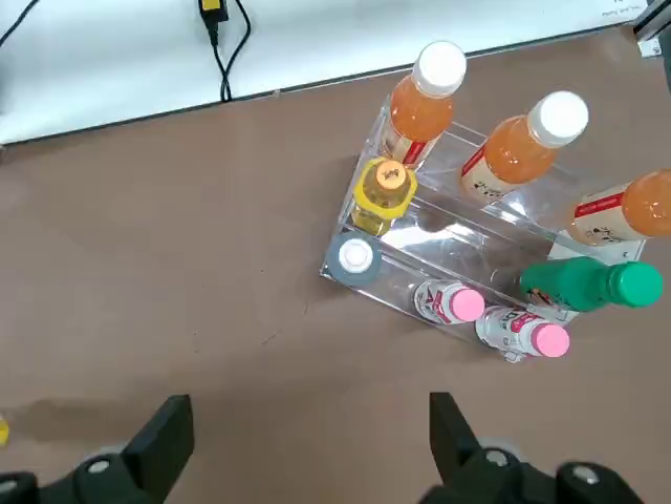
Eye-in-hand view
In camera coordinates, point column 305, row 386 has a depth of 67.4 cm.
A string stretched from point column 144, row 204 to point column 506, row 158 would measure 59.3 cm.
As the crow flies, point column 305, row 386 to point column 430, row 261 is 29.1 cm.
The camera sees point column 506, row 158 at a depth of 37.1 cm.
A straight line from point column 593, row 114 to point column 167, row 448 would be 82.1 cm long.
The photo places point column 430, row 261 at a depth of 66.1 cm.
